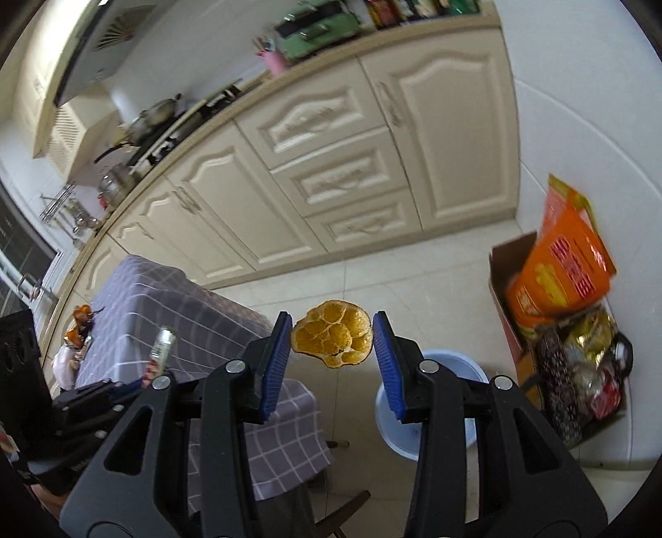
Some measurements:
**Question:** quick q: the spot at (265, 174) farther from cam than the spot at (166, 289)? Write 1 for yes and 0 for no.
**Answer:** 1

**Question:** Compared with the spot at (299, 379), is the spot at (401, 352) closer to the camera? Write 1 for yes and 0 for no.
**Answer:** 1

**Question:** What distance is the spot at (356, 289) from the camera at?
**Answer:** Around 1.037m

